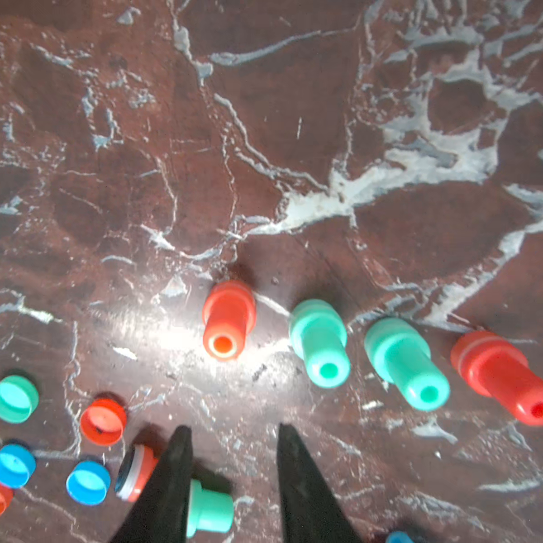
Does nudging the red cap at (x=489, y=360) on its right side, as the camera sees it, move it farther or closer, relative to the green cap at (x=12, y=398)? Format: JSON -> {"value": "closer"}
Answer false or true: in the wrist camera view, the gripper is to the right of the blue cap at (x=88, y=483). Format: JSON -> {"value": "true"}
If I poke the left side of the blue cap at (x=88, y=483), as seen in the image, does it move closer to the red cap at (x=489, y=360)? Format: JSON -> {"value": "yes"}
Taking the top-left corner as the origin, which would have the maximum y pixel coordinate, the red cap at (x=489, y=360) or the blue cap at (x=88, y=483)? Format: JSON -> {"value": "the blue cap"}
